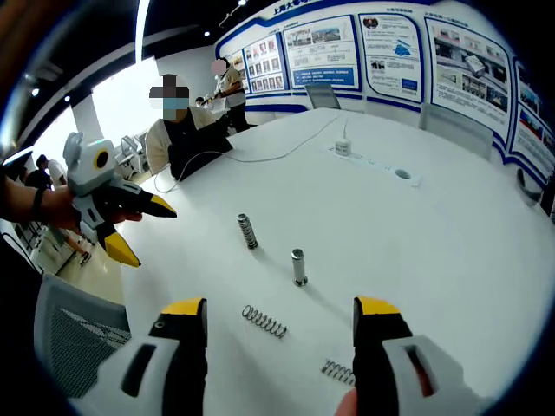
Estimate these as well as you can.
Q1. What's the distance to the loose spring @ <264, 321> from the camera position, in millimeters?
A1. The depth is 175 millimeters.

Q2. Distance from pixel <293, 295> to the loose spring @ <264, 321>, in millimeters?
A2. Estimated: 45 millimeters.

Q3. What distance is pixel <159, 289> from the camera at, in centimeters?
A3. Its depth is about 21.6 centimeters.

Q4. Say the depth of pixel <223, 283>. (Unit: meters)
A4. Depth: 0.218 meters.

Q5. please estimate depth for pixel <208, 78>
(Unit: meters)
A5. That's 3.163 meters.

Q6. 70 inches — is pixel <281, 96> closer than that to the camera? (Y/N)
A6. N

